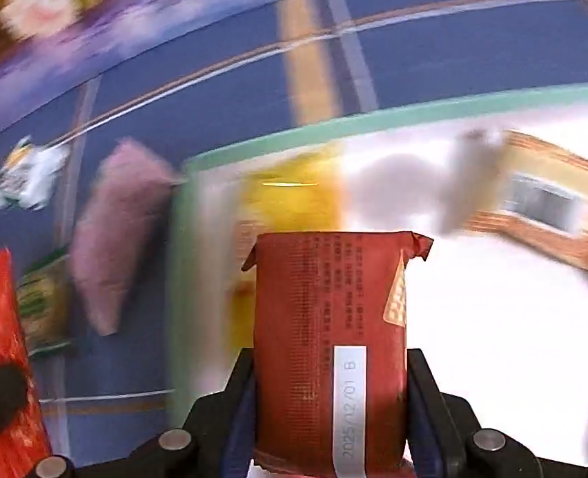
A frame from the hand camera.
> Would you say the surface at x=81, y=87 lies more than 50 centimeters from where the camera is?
nope
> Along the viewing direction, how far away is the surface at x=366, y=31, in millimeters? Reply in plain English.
The surface at x=366, y=31 lies at roughly 280 millimeters from the camera.
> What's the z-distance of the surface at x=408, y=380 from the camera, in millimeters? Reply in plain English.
Along the camera's viewing axis, the surface at x=408, y=380 is 101 millimeters out.
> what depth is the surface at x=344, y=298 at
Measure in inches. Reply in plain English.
The surface at x=344, y=298 is at a depth of 4.2 inches.
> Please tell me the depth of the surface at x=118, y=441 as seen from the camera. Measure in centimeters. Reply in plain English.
From where the picture was taken, the surface at x=118, y=441 is about 22.5 centimeters away.
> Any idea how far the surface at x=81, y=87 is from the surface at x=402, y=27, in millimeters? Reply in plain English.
Straight-line distance, the surface at x=81, y=87 to the surface at x=402, y=27: 304 millimeters.
